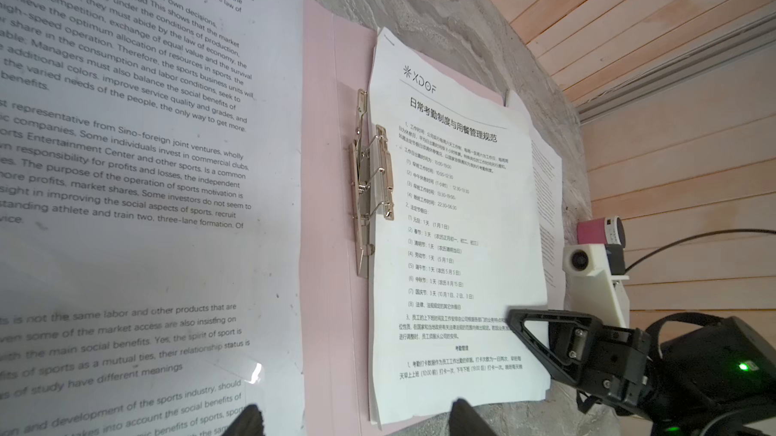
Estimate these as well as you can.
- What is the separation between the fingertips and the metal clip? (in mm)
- 173 mm.
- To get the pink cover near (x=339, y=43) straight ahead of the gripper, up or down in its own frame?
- Up.
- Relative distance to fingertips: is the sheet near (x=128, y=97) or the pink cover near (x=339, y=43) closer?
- The sheet.
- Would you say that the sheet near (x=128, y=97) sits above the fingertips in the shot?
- Yes.
